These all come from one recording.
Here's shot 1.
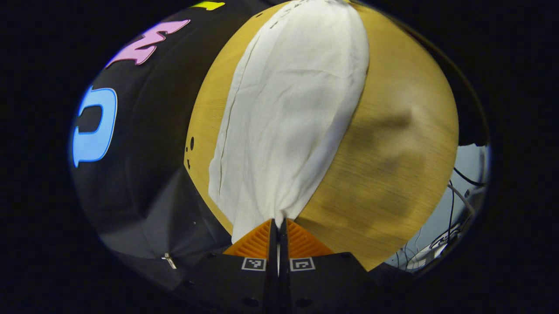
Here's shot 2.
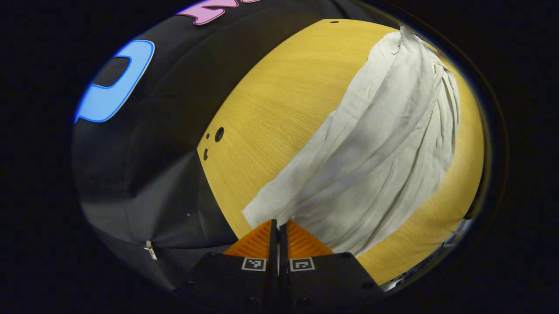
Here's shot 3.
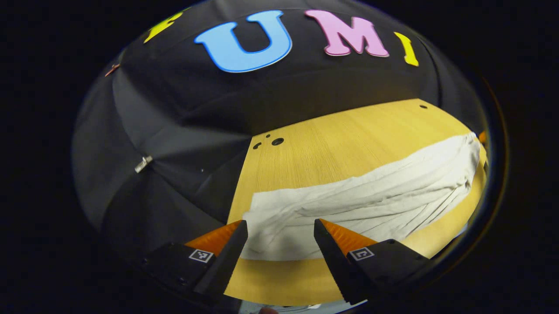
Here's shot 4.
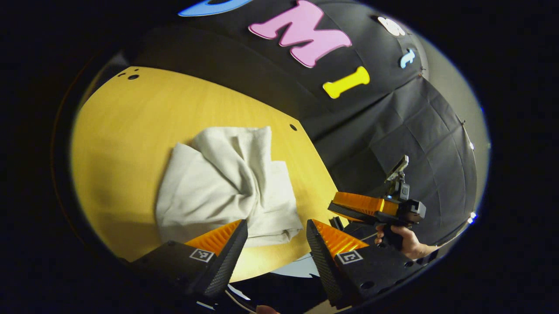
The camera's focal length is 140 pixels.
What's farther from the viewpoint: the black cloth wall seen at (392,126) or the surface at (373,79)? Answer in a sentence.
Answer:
Checking the black cloth wall seen at (392,126) against the surface at (373,79), the farther from the camera turns out to be the black cloth wall seen at (392,126).
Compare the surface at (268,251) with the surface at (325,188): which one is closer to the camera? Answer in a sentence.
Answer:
Measured from the camera, the closer of the surface at (268,251) and the surface at (325,188) is the surface at (268,251).
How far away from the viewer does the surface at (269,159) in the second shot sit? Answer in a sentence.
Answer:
The distance from the camera to the surface at (269,159) in the second shot comes out to 25.6 cm.
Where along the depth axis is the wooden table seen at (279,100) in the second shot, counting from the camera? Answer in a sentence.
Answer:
Relative to the camera, the wooden table seen at (279,100) in the second shot sits at a depth of 27.9 cm.
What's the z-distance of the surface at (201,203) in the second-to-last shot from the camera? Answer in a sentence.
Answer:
The distance from the camera to the surface at (201,203) in the second-to-last shot comes out to 52.1 cm.
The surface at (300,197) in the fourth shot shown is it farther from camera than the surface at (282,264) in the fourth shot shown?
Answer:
yes
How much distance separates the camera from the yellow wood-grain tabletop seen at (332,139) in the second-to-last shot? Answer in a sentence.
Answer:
The camera sees the yellow wood-grain tabletop seen at (332,139) in the second-to-last shot at a depth of 43.4 cm.
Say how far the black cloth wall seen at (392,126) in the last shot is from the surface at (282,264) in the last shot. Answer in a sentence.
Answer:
Between the black cloth wall seen at (392,126) in the last shot and the surface at (282,264) in the last shot, the distance is 128.0 cm.
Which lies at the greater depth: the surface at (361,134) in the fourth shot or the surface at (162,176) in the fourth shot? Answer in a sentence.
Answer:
Out of the surface at (361,134) in the fourth shot and the surface at (162,176) in the fourth shot, the one further from the camera is the surface at (361,134) in the fourth shot.
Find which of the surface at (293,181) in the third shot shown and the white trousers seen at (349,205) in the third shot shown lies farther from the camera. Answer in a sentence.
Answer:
Between the surface at (293,181) in the third shot shown and the white trousers seen at (349,205) in the third shot shown, the more distant from the lens is the surface at (293,181) in the third shot shown.
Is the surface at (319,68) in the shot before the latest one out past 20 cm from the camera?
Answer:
yes
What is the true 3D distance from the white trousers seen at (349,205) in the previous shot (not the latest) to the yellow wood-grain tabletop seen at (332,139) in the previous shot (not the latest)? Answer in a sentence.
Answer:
The vector from the white trousers seen at (349,205) in the previous shot (not the latest) to the yellow wood-grain tabletop seen at (332,139) in the previous shot (not the latest) has a length of 27.3 cm.
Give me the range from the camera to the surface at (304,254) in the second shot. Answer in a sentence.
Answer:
From the lens, the surface at (304,254) in the second shot is about 7.2 cm away.
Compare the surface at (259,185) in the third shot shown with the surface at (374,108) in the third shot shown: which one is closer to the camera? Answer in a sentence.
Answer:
Of the surface at (259,185) in the third shot shown and the surface at (374,108) in the third shot shown, the shallower in depth is the surface at (259,185) in the third shot shown.
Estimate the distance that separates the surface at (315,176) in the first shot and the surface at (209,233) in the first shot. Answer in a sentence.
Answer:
Between the surface at (315,176) in the first shot and the surface at (209,233) in the first shot, the distance is 60.0 cm.
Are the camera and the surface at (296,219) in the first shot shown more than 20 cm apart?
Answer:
no
